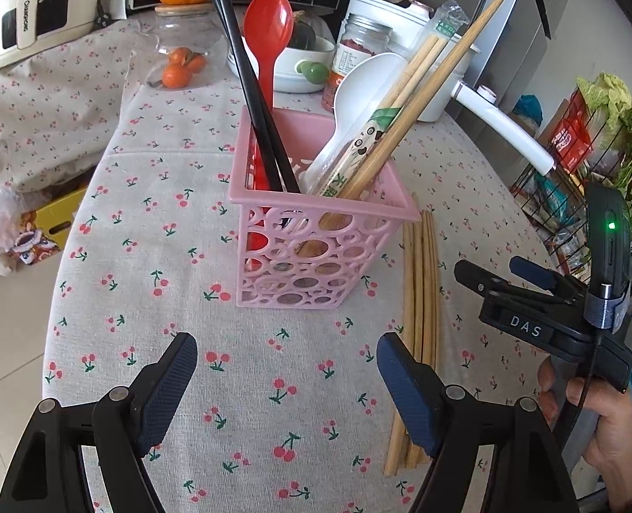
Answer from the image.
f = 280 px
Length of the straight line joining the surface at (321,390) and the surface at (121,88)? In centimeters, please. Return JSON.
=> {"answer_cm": 56.6}
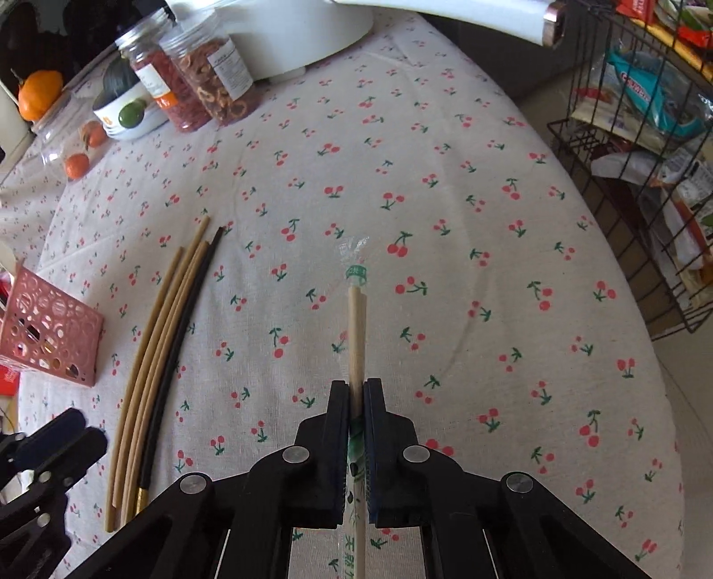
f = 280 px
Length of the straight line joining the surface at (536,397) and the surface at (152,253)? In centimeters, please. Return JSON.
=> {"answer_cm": 29.8}
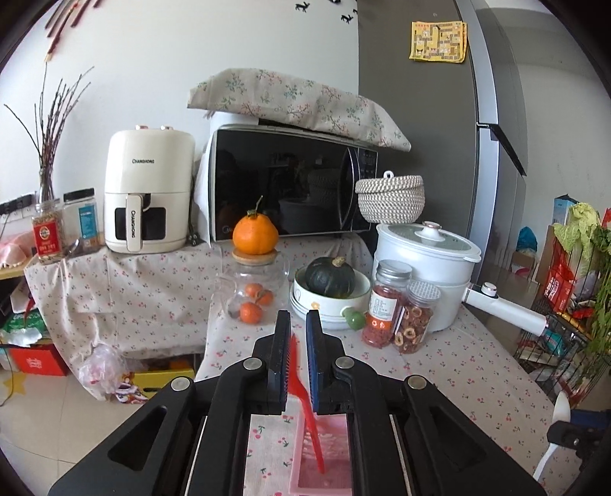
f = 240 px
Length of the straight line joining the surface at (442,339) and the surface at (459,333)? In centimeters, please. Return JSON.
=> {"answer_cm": 5.8}
